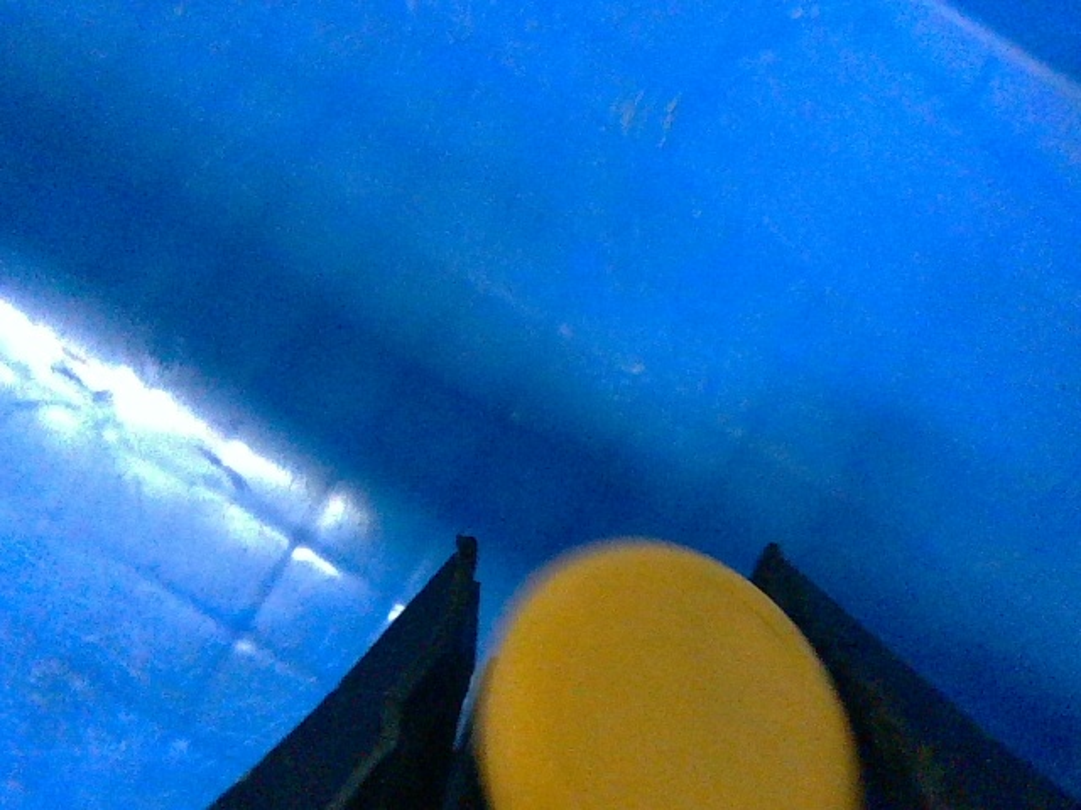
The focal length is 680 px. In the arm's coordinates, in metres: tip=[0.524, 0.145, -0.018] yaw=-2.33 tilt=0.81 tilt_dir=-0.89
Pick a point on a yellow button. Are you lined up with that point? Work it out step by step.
Yellow button: pixel (668, 692)
Where the gripper would land if lowered straight down: (612, 573)
Offset right in the image: about -0.002 m
Offset up in the image: about -0.013 m
Image right, in the arm's axes = (cos(yaw), sin(yaw)) = (cos(-2.33), sin(-2.33)) = (-0.688, -0.725)
Image up, in the arm's axes = (-sin(yaw), cos(yaw)) = (0.725, -0.688)
Move = offset right * image right + offset up * image up = -0.002 * (-0.688, -0.725) + (-0.013) * (0.725, -0.688) = (-0.008, 0.010) m
Goal = tip + move = (0.524, 0.145) + (-0.008, 0.010) = (0.516, 0.155) m
Distance to move = sqrt((-0.008)^2 + 0.010^2) = 0.013 m
Lined up (within 0.02 m)? 0.013 < 0.02, so yes
